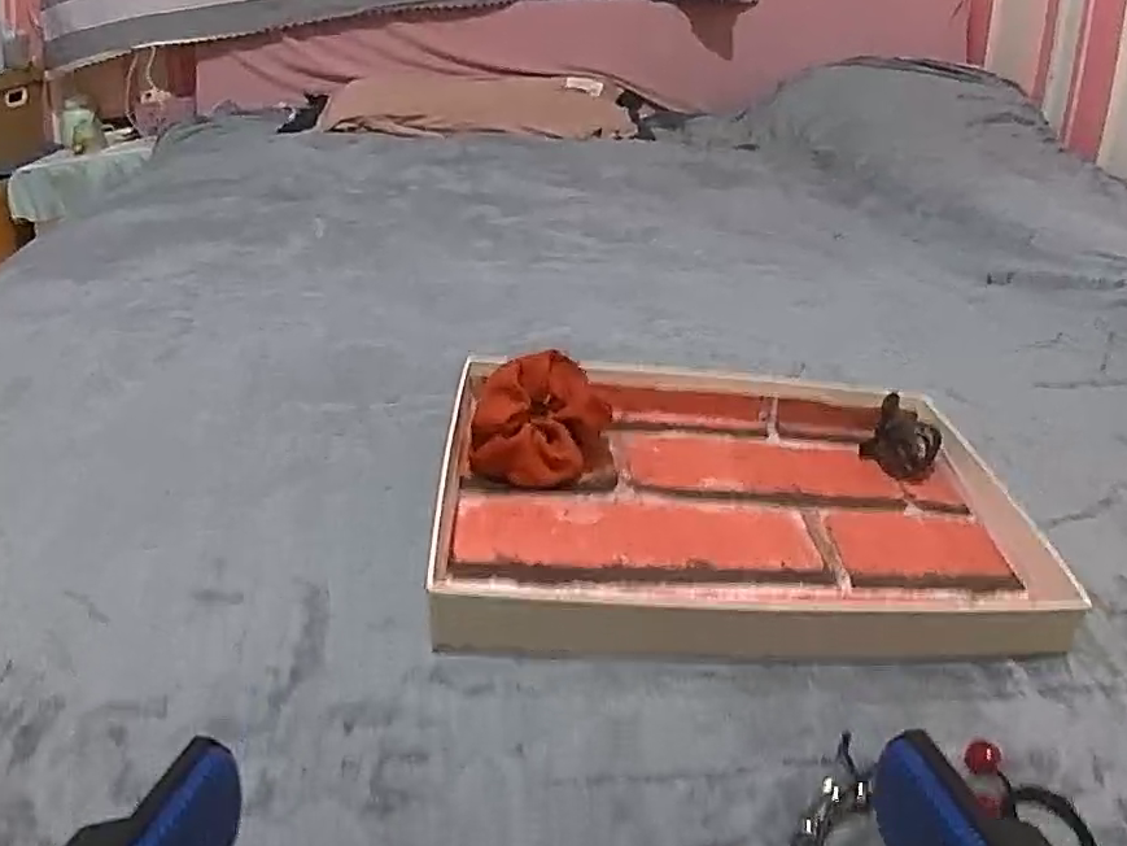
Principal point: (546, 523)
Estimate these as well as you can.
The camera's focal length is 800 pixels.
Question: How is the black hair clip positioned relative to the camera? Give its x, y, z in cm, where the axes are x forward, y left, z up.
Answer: (48.9, -22.9, 4.5)

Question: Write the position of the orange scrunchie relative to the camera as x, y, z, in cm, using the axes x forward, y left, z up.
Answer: (44.7, 0.8, 3.9)

